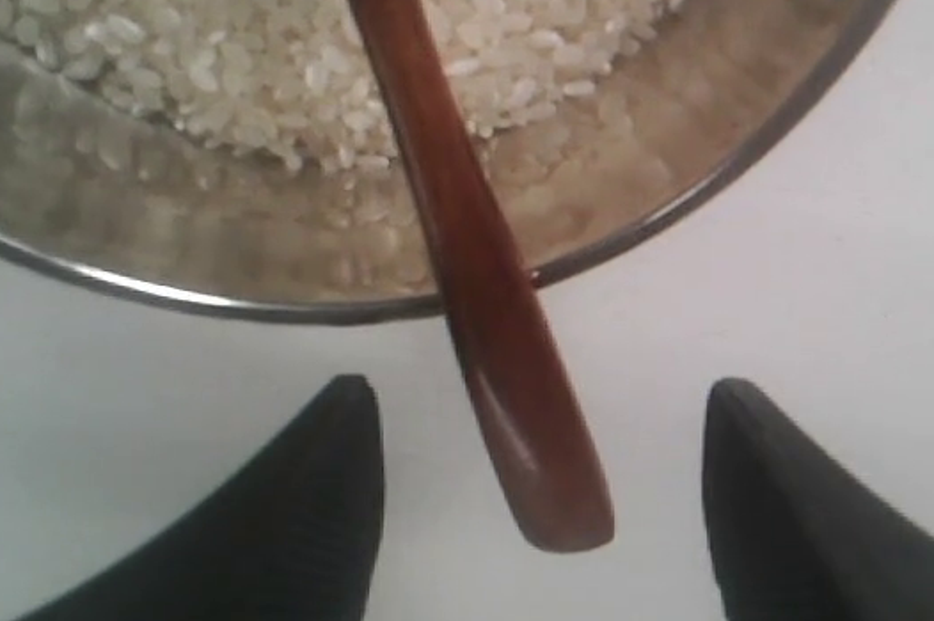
For the jaws to reach the bowl at <94, 196>, they need to travel 5.8 cm to the left, 3.8 cm up and 1.0 cm forward.
